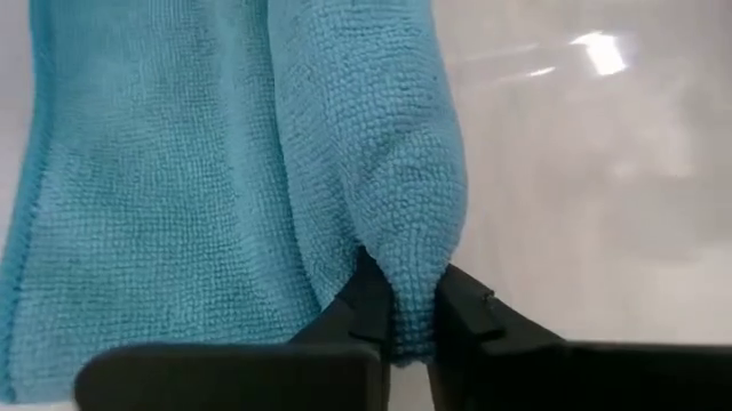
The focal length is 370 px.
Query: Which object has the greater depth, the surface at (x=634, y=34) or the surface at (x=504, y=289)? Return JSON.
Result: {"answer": "surface at (x=634, y=34)"}
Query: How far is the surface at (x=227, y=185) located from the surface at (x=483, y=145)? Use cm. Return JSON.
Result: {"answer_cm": 9.0}
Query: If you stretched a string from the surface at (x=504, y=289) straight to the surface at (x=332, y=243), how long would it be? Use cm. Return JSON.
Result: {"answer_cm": 6.0}
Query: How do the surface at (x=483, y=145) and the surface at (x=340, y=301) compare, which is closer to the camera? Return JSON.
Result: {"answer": "surface at (x=340, y=301)"}
